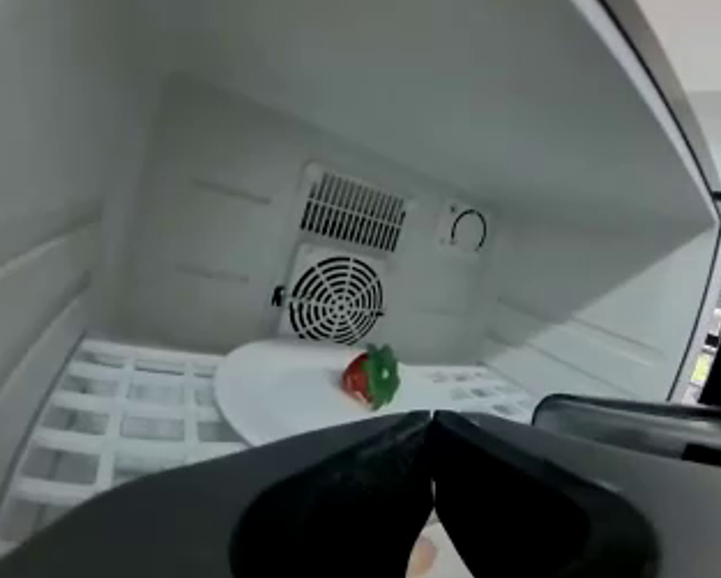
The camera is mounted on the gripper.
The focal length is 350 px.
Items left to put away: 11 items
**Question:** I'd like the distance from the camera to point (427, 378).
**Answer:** 0.295m

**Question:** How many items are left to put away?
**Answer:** 11 items

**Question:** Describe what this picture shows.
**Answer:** A dark gripper reaches into a pale compartment that looks like the inside of a fridge or freezer, where a strawberry-like object sits on a white plate on a slatted shelf.

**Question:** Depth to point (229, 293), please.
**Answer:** 0.251m

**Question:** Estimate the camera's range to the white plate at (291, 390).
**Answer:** 0.231m

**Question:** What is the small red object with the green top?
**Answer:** It looks like a strawberry.

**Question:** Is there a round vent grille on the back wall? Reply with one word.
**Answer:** Yes

